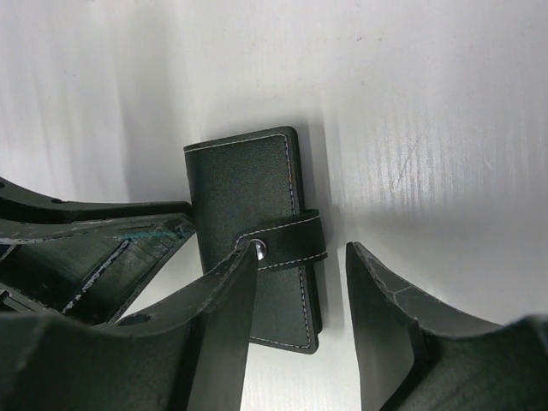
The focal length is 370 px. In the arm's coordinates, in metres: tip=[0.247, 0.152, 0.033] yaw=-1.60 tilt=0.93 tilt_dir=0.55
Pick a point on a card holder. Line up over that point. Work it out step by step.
Card holder: pixel (243, 167)
Where the gripper would land: (327, 238)
Gap right in the image ≈ -0.044 m
Gap up in the image ≈ 0.031 m
Image right, in the arm's axes = (cos(yaw), sin(yaw)) = (cos(-1.60), sin(-1.60)) = (-0.029, -1.000)
Image up, in the arm's axes = (-sin(yaw), cos(yaw)) = (1.000, -0.029)
Move = gap right × image right + gap up × image up = -0.044 × (-0.029, -1.000) + 0.031 × (1.000, -0.029) = (0.032, 0.043) m
New position = tip + move = (0.247, 0.152) + (0.032, 0.043) = (0.279, 0.195) m
Distance to move = √(0.032² + 0.043²) = 0.054 m
Lined up before moving (within 0.02 m)? 0.054 ≥ 0.02, so no
